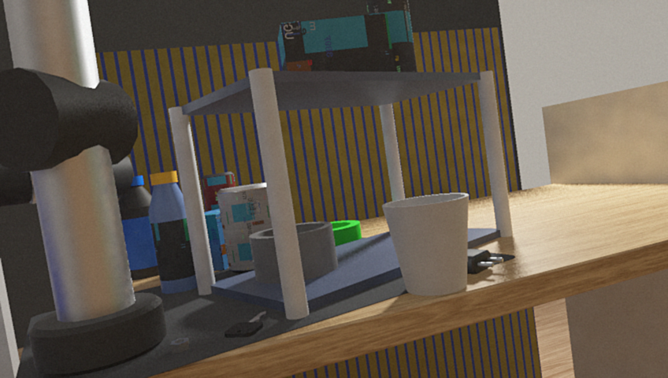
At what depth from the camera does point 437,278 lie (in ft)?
1.359

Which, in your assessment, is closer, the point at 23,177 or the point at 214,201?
the point at 23,177

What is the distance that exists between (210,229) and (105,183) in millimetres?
297

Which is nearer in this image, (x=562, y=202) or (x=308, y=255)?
(x=308, y=255)

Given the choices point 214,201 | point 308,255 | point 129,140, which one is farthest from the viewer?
point 214,201

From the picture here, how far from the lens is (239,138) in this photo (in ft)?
3.498

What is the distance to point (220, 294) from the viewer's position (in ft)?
1.732

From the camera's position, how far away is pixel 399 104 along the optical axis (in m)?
1.187

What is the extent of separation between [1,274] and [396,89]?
90.8 centimetres

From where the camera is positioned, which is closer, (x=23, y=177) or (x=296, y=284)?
(x=296, y=284)

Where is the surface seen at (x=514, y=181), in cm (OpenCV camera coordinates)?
(47.7, -2.0, 129.4)

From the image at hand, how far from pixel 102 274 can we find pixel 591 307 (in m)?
1.065

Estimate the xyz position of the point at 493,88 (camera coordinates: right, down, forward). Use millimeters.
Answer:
(199, -125, 611)

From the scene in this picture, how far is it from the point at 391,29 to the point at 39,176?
16.86 inches

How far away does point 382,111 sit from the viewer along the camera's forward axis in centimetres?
74.6

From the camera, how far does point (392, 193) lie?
2.476ft

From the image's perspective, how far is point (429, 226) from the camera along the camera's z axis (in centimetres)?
40.5

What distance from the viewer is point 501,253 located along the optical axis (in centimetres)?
53.9

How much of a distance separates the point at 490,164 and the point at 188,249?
38.5cm

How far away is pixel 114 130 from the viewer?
0.389m

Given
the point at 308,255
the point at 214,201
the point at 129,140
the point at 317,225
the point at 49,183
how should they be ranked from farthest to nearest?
the point at 214,201, the point at 317,225, the point at 308,255, the point at 129,140, the point at 49,183

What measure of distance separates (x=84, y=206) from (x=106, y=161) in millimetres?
41

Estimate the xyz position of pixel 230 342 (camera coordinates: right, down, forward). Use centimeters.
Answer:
(-7.9, 11.7, 37.6)
